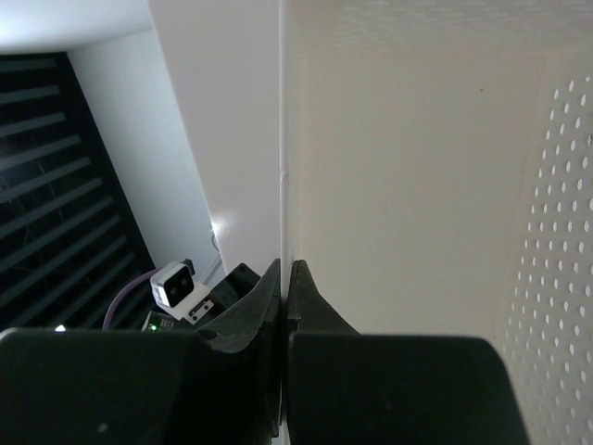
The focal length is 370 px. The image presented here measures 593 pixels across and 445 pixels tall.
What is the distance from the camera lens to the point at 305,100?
0.667ft

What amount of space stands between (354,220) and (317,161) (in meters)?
0.041

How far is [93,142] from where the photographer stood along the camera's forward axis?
6.575ft

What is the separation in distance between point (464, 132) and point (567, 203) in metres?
0.066

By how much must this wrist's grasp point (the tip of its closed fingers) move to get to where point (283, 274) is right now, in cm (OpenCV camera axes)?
(-0.1, -0.1, -2.8)

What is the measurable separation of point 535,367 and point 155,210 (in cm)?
216.8

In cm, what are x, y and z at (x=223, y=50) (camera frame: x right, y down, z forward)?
(-16.0, -33.4, 71.4)

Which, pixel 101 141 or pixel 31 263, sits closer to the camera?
pixel 31 263

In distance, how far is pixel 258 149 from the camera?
77.9 cm

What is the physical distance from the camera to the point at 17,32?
123.3 centimetres

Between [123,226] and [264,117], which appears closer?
[264,117]

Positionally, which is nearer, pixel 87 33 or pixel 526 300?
pixel 526 300

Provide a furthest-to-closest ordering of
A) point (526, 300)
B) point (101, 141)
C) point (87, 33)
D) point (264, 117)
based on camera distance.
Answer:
point (101, 141)
point (87, 33)
point (264, 117)
point (526, 300)

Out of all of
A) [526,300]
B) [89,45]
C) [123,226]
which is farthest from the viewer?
[123,226]

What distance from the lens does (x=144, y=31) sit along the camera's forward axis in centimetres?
169.0

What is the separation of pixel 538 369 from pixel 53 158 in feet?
7.351

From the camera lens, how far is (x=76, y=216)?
78.88 inches

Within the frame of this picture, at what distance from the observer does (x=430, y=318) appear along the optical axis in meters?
0.236

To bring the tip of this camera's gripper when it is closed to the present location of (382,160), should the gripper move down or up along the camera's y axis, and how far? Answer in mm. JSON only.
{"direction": "up", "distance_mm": 53}

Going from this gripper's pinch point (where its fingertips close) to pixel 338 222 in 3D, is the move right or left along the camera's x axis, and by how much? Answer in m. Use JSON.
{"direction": "right", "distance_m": 0.026}

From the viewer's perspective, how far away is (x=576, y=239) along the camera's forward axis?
18.8 centimetres

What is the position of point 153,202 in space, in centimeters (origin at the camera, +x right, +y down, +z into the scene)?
(-87.9, -10.0, 210.4)

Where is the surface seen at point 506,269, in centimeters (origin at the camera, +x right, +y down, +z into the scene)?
(12.8, 3.1, 22.9)

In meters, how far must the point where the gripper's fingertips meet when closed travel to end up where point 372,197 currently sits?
0.087

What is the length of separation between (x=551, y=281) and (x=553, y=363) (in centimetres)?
4.6

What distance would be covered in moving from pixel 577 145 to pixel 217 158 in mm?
702

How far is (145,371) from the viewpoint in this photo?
0.031m
